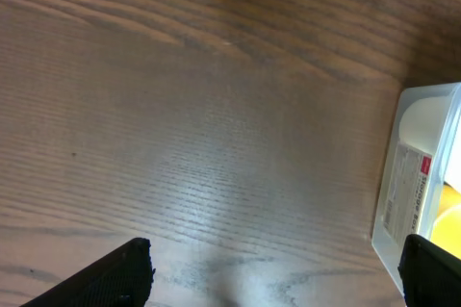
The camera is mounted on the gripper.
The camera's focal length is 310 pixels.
1. Tell me the distance from the camera to the container at column 414, row 171. [cm] Leave out the unit.
23.8
2. How far is the container at column 414, row 171 laterally from where the fingertips are, in cm?
right by 11.1
